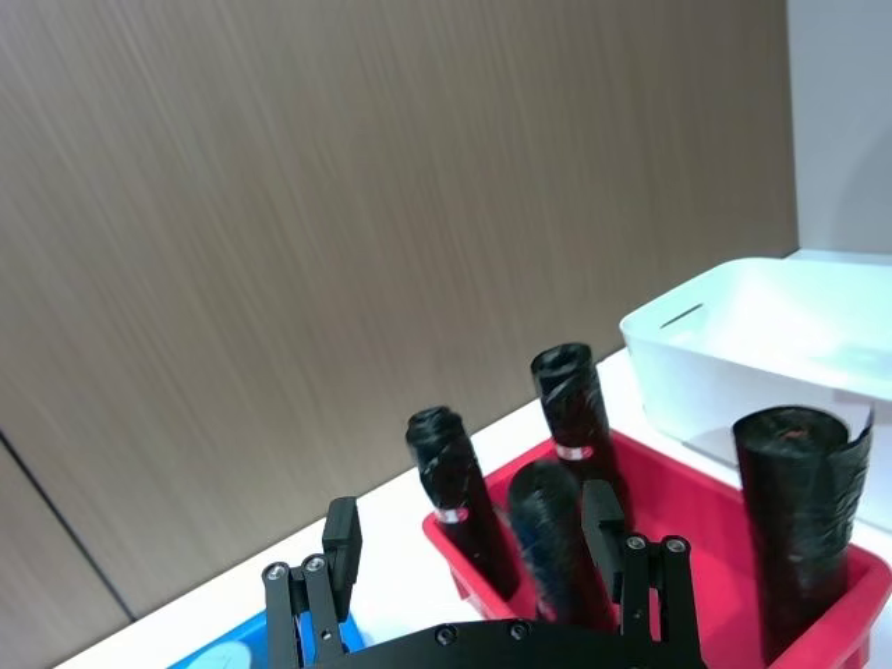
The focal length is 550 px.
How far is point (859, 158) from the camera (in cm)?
74.9
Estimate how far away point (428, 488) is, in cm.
37.1
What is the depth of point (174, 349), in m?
0.49
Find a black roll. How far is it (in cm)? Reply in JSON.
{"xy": [803, 473], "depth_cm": 24.4}
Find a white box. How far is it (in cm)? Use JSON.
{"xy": [760, 333], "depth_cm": 60.6}
